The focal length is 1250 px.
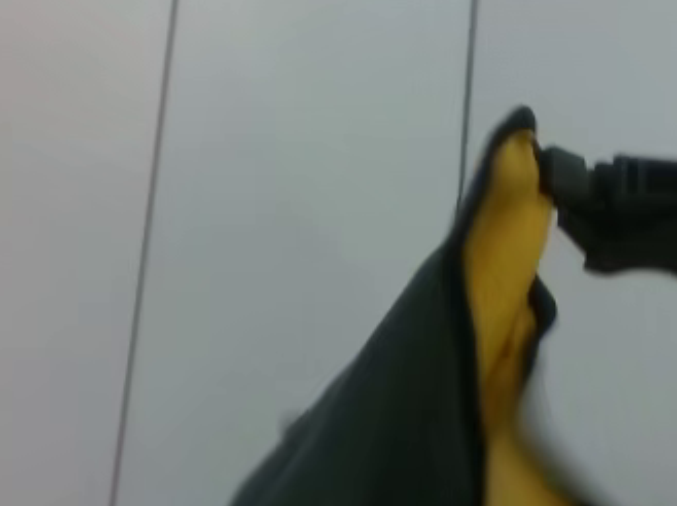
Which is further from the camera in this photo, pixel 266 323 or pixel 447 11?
pixel 447 11

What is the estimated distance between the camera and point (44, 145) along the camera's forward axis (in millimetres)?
559

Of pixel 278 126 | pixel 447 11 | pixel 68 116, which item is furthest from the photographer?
pixel 447 11

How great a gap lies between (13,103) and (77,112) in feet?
0.124

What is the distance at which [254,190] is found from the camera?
69.0 centimetres

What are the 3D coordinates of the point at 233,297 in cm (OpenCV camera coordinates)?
(-5.6, 2.4, 66.7)

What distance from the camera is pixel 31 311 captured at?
0.542 metres

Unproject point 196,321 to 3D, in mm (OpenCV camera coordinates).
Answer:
(-72, 35, 638)

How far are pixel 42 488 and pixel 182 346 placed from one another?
0.377 ft

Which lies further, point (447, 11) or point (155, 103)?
point (447, 11)

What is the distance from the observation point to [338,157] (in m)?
0.767

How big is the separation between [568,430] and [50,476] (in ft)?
1.390

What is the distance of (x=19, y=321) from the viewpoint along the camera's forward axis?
0.536m

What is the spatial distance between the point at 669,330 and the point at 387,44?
0.280 meters

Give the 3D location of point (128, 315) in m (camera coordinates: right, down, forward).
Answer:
(-0.099, 0.030, 0.596)

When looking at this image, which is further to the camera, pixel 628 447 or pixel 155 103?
pixel 628 447

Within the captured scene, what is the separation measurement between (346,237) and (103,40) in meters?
0.224

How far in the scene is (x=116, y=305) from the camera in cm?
58.9

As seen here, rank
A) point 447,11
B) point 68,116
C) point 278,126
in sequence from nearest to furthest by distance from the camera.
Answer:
point 68,116 → point 278,126 → point 447,11

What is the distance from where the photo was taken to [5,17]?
0.546 metres

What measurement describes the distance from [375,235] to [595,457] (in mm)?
223

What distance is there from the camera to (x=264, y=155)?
702 mm

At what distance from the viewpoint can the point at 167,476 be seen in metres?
0.610
